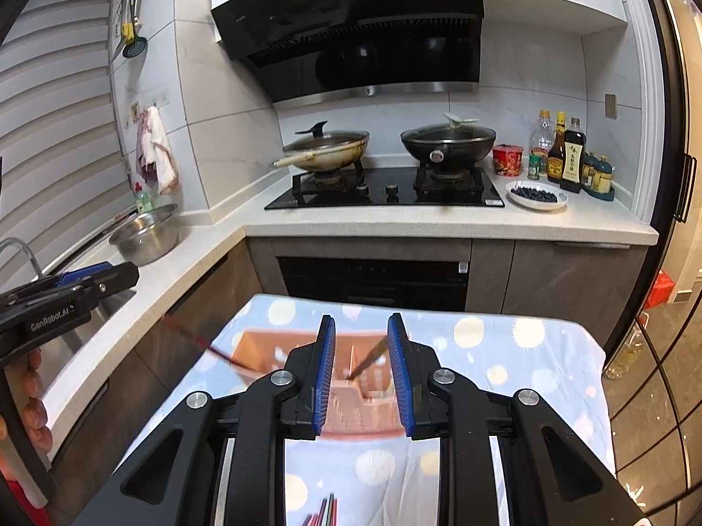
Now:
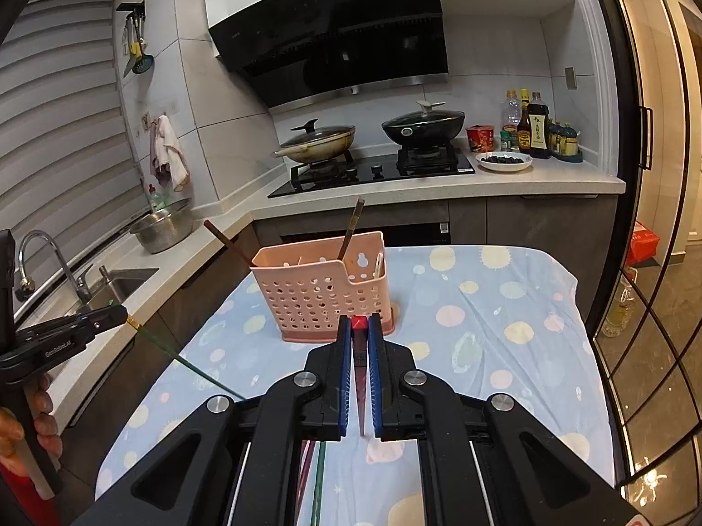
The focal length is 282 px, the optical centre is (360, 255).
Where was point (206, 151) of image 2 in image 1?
[197, 152]
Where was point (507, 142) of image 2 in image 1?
[535, 168]
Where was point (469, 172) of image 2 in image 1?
[497, 206]
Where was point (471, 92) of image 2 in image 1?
[501, 107]
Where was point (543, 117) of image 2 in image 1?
[580, 147]
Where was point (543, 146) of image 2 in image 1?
[576, 179]
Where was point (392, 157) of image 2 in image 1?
[407, 171]
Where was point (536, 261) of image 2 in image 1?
[571, 340]
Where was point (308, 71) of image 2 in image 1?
[320, 65]
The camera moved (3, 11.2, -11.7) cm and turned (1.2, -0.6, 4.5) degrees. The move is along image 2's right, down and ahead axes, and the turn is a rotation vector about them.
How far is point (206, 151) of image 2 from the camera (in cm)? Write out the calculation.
Match in image 1: (197, 152)
Lens distortion: too large to triangulate
Estimated depth ≈ 89.1 cm
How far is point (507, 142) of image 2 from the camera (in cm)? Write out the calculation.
Match in image 1: (535, 168)
Lens distortion: too large to triangulate
Estimated depth ≈ 101.1 cm
